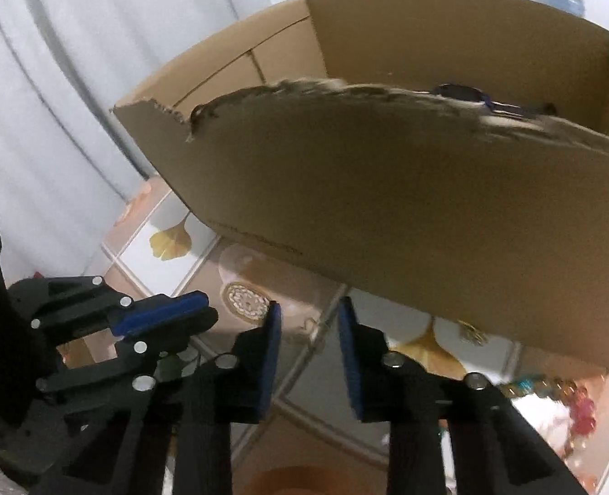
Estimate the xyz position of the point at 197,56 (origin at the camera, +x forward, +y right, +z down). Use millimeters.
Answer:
(141, -70, -123)

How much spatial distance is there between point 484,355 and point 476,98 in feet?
0.668

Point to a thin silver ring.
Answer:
(309,327)

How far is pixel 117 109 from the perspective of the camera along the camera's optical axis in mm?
104

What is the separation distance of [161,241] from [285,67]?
18.6 cm

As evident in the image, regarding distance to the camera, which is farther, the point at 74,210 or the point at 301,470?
the point at 74,210

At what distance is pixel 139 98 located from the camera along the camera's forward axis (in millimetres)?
120

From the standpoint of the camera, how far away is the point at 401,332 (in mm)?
127

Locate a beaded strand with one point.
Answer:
(538, 388)

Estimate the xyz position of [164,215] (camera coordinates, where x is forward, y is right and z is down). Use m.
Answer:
(0.234, -0.128, -0.029)

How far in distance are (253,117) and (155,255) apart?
0.184 metres

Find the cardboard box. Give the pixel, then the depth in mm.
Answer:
(401, 195), 66 mm

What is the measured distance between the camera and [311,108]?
55 mm

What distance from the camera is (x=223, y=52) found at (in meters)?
0.155

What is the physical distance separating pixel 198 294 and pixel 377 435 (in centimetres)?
12.2

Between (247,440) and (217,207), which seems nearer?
(247,440)

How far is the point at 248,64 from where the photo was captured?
0.582 ft

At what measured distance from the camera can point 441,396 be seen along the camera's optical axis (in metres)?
0.063

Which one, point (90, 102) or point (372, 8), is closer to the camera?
point (372, 8)

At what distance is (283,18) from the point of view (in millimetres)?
187
